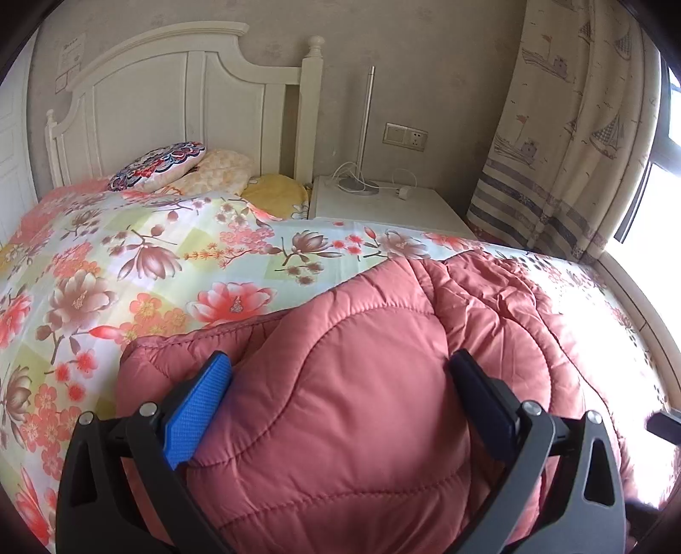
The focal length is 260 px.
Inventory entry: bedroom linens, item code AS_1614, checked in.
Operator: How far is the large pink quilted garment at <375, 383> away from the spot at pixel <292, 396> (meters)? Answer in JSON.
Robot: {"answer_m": 0.032}
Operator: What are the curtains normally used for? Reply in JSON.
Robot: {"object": "curtains", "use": "covering a window to block light and give privacy"}
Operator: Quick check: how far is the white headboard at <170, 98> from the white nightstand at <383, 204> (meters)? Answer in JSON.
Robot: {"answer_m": 0.954}
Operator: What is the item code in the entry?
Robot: The item code is AS_1614.
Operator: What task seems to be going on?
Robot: A pink quilted item on a bed seems to be being handled, perhaps to fold or tidy it.
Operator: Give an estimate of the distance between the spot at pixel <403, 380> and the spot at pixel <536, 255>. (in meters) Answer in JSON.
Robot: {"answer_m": 0.501}
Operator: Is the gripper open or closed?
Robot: The gripper's jaws are open, set apart from each other.
